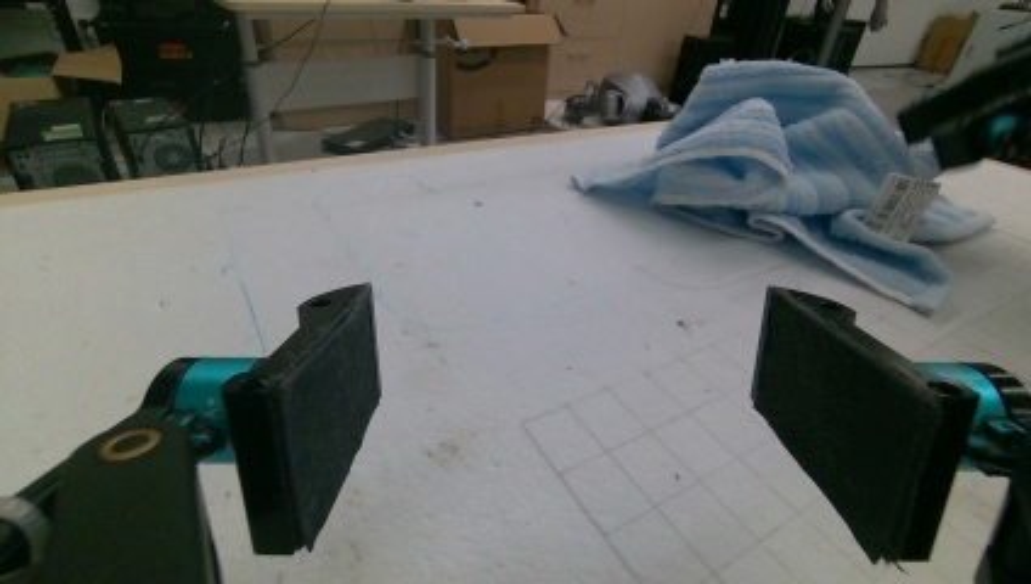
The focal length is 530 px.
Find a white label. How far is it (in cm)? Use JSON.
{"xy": [908, 195], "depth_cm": 29.3}
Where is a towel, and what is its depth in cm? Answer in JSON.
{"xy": [774, 156], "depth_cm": 29.1}
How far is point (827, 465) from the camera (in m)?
0.081
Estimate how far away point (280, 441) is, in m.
0.065
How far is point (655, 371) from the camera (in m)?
0.216
